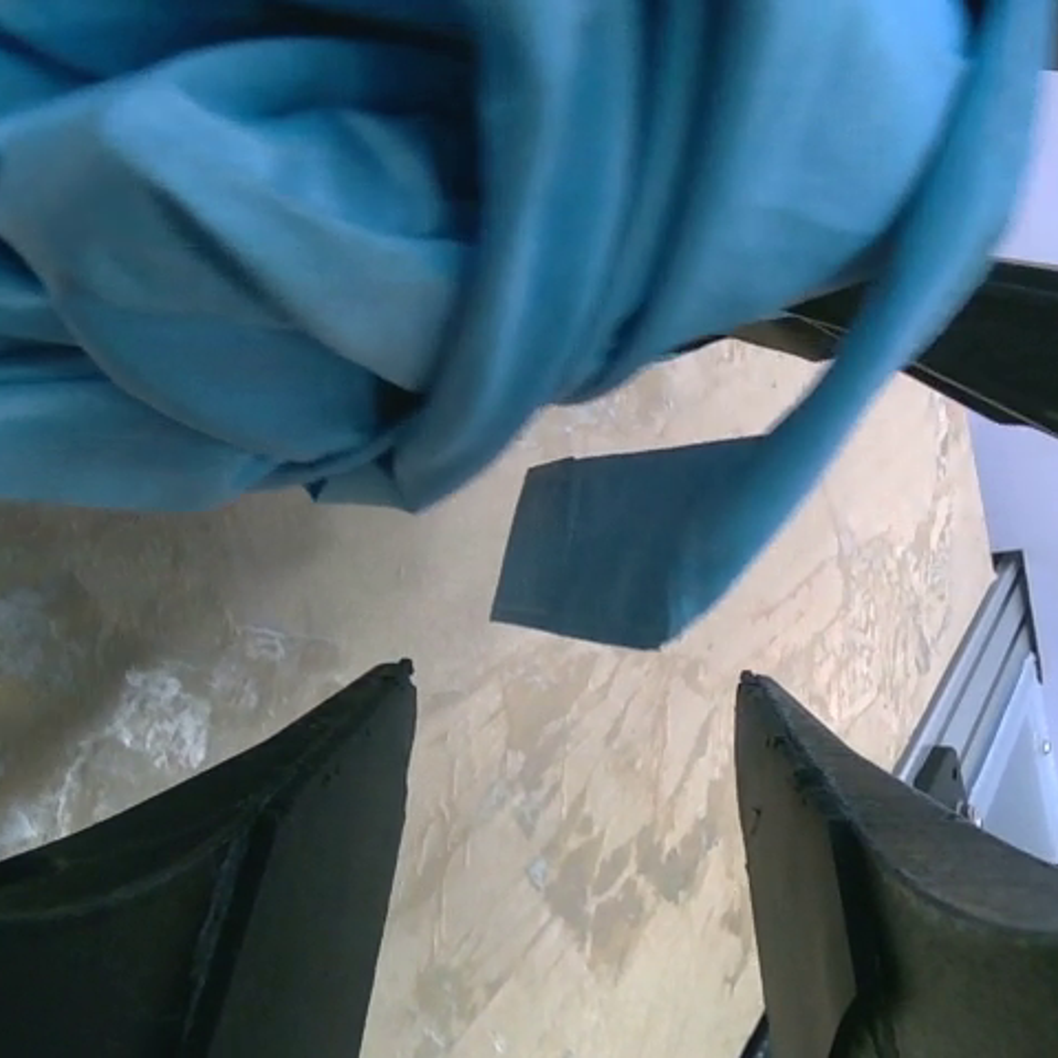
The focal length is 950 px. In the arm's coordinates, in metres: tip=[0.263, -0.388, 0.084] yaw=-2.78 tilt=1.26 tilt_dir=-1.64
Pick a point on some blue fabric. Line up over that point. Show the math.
Blue fabric: at (146, 254)
Spot straight below the gripper: (290, 699)
Gap right in the picture ≈ -0.097 m
Gap up in the picture ≈ 0.017 m
Picture right, in the arm's axes = (cos(yaw), sin(yaw)) = (cos(-2.78), sin(-2.78)) = (-0.935, -0.354)
Picture up, in the arm's axes = (-sin(yaw), cos(yaw)) = (0.354, -0.935)
Move = gap right · picture right + gap up · picture up = -0.097 · (-0.935, -0.354) + 0.017 · (0.354, -0.935) = (0.097, 0.018) m
Goal = tip + move = (0.263, -0.388) + (0.097, 0.018) = (0.360, -0.370) m
Distance to move = √(0.097² + 0.018²) = 0.099 m
Lined up already (within 0.02 m)? 0.099 ≥ 0.02, so no
